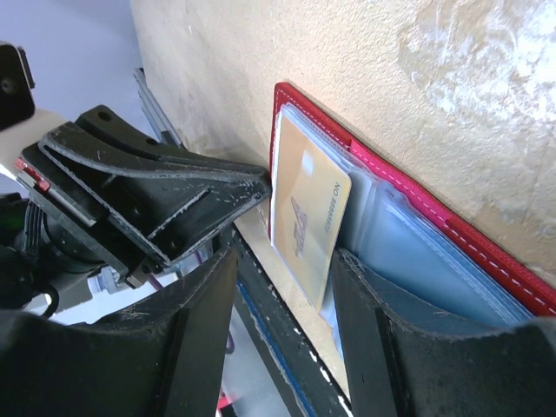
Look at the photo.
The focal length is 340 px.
Input: sideways move needed to align with the gold card? I need it in mm. Format: JSON Positive means right.
Output: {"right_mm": 12}
Input: left or right to line up w/ the dark red card holder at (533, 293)? Format: JSON
Output: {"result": "right"}
Input: What forward distance along the gripper's pointing direction separates the fingertips from the gold card? I need it in mm. Format: JSON
Output: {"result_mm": 18}
